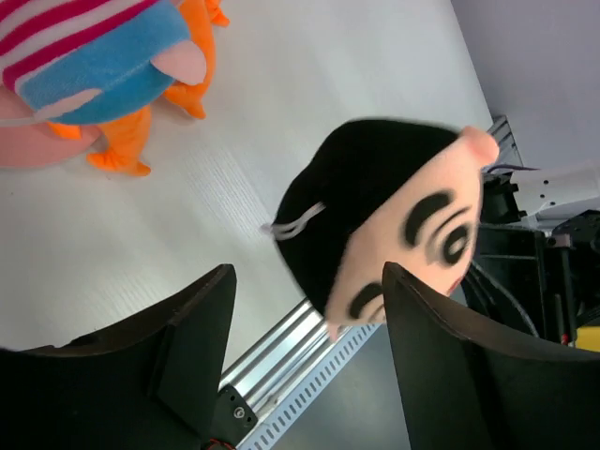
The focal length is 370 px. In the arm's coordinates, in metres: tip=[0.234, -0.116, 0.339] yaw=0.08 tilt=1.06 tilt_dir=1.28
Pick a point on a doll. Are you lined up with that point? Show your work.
Doll: pixel (388, 191)
Where the gripper would land if it went straight down: (159, 261)
Gap right in the image ≈ 0.038 m
Gap up in the image ≈ 0.035 m
Image right, in the arm's axes = (cos(yaw), sin(yaw)) = (cos(0.08), sin(0.08)) = (0.997, 0.080)
Image up, in the arm's axes = (-sin(yaw), cos(yaw)) = (-0.080, 0.997)
Move = gap right × image right + gap up × image up = 0.038 × (0.997, 0.080) + 0.035 × (-0.080, 0.997) = (0.035, 0.038) m
Goal = tip + move = (0.234, -0.116) + (0.035, 0.038) = (0.269, -0.078) m
Distance to move = √(0.035² + 0.038²) = 0.052 m
Lined up (within 0.02 m)? 0.052 ≥ 0.02, so no
